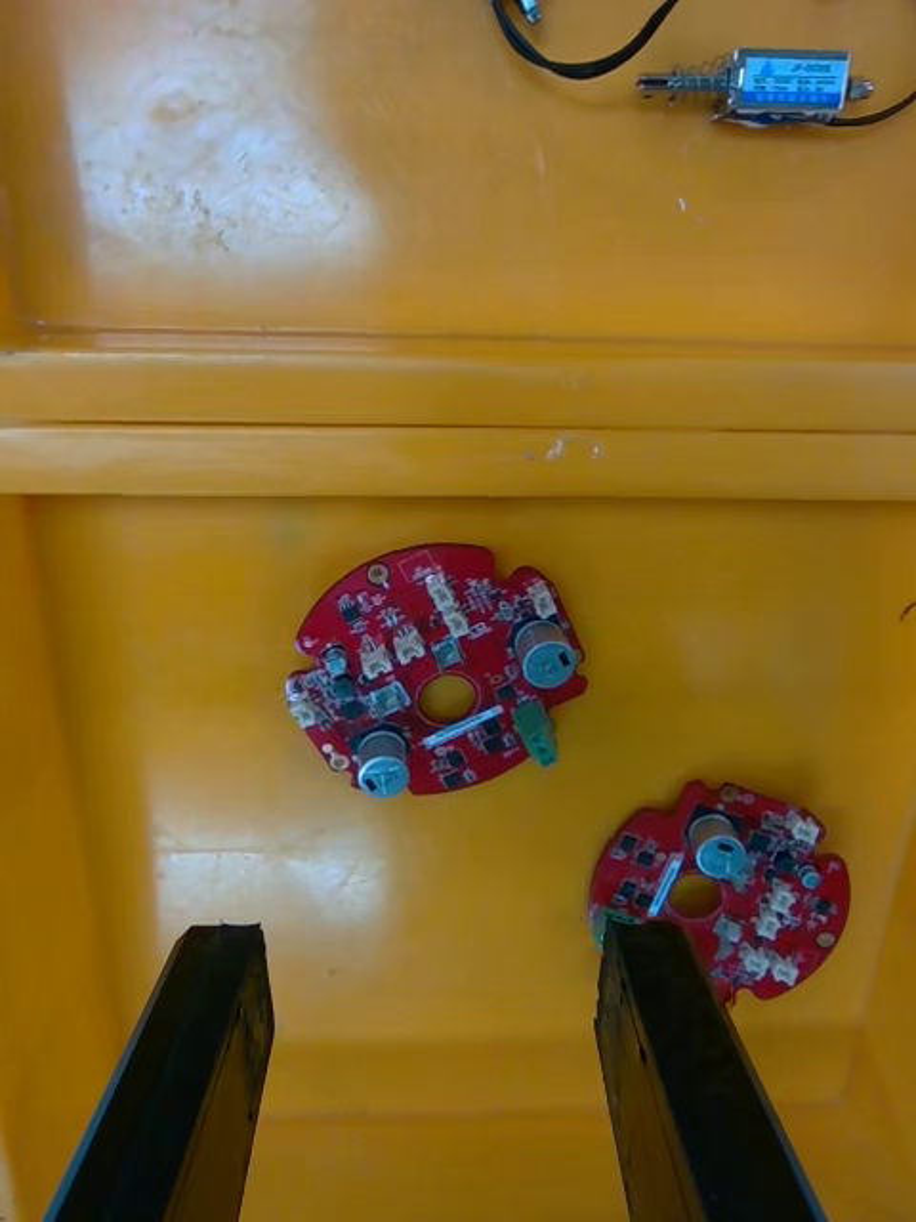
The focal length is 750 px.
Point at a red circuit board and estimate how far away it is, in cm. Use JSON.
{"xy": [796, 927], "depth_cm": 26.7}
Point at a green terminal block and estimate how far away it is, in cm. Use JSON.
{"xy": [533, 722], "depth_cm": 24.2}
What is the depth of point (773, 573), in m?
0.24
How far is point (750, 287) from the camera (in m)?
0.22
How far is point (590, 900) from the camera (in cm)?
27.6
